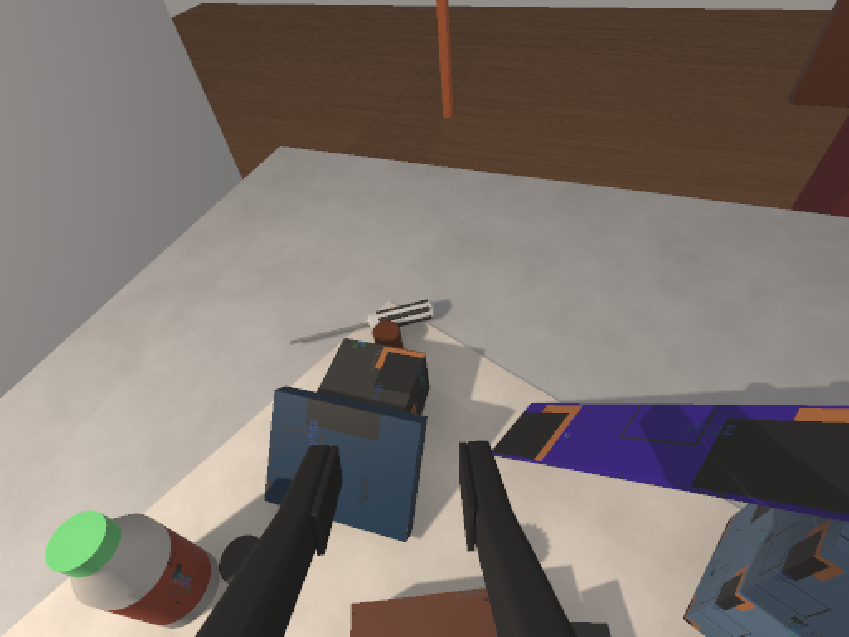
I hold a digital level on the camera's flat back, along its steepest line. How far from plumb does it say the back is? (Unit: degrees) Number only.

49

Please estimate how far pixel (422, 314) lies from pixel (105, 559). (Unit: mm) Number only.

304

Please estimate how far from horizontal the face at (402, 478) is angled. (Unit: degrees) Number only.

46

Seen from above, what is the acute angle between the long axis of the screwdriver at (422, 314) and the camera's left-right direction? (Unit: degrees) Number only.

14

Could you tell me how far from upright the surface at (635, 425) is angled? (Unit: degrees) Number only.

43

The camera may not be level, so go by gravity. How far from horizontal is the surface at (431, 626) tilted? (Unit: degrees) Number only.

0

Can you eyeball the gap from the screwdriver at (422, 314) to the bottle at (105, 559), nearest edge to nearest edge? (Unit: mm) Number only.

189

